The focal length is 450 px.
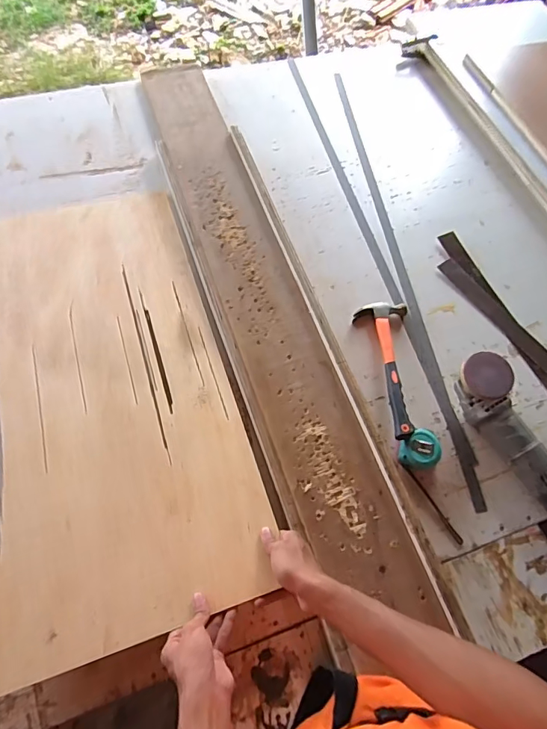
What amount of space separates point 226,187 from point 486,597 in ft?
2.916

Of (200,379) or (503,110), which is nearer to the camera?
(200,379)

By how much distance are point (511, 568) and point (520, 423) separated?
219 mm

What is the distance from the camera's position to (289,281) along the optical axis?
851 millimetres

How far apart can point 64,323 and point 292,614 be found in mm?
607

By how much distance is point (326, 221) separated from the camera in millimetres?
961

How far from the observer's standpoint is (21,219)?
0.902 meters

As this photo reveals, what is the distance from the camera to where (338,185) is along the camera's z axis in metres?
1.024

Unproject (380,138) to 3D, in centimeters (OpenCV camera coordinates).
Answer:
(27.2, -57.4, 113.2)

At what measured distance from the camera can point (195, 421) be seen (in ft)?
2.338

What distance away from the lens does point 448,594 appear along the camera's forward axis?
0.619 meters

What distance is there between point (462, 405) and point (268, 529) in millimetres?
390

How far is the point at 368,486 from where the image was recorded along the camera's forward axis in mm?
694

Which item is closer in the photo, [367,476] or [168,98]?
[367,476]

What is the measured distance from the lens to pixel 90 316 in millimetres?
803

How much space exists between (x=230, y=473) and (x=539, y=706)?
430mm

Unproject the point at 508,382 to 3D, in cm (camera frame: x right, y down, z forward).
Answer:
(36.2, 2.8, 68.6)

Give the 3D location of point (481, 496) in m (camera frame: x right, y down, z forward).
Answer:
(0.335, 0.212, 0.716)

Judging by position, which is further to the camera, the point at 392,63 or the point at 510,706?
the point at 392,63

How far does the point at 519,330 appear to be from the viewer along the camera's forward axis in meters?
0.853

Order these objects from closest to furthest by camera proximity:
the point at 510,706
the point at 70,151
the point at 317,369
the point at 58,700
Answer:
the point at 510,706 → the point at 58,700 → the point at 317,369 → the point at 70,151

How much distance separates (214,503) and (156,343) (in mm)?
301

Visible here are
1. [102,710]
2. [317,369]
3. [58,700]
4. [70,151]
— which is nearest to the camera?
[58,700]
